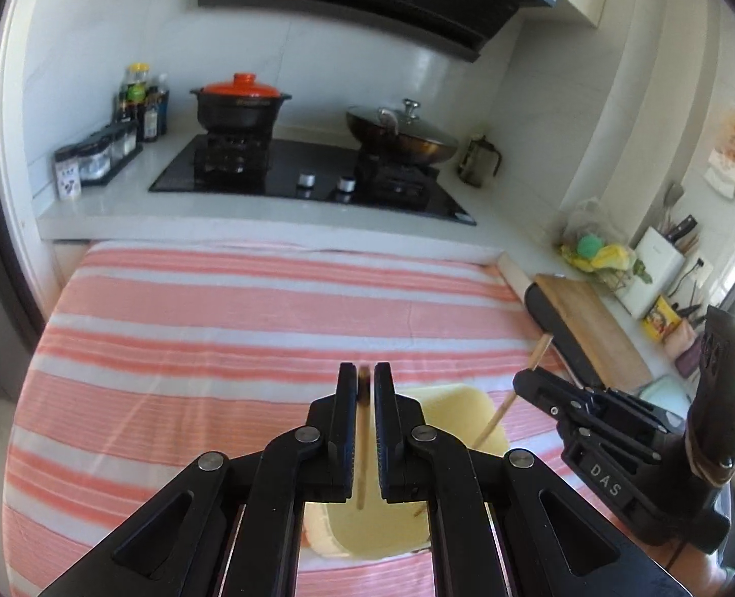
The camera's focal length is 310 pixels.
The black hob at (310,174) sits 24.0 in from the camera.
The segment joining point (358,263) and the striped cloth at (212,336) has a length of 11.7 in.
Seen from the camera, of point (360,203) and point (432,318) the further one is point (360,203).
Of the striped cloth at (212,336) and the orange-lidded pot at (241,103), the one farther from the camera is the orange-lidded pot.
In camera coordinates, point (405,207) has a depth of 27.0 in.
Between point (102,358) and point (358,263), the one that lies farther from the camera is point (358,263).
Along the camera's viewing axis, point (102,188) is 17.7 in out.
